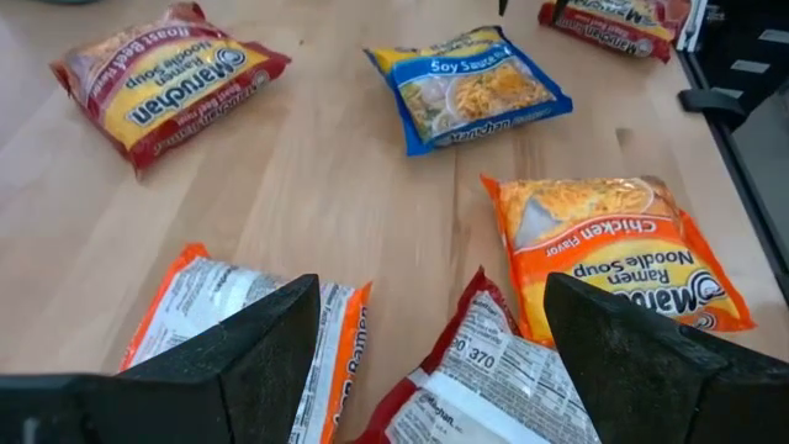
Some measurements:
A graduated filter darkens the photo progressively toward its top edge. Which of the blue soy sauce packet near [472, 88] or the orange-silver packet near [604, 230] gets darkened more?

The blue soy sauce packet

Splitting the photo into two halves along a vertical line through the gripper, is the blue soy sauce packet near [472, 88] found in the left or right part?

Right

Suppose the image is rotated 180 degrees. Which of the orange-silver packet near [604, 230] or the blue soy sauce packet near [472, 88] would end up nearer the top edge?

The orange-silver packet

If a tool must reach the orange-silver packet near [604, 230] from the side facing the blue soy sauce packet near [472, 88], is that left or right, from the camera's view?

Left

Which way should the gripper move sideways to back away from the orange-silver packet near [604, 230], right or left, from the camera's view?

Left

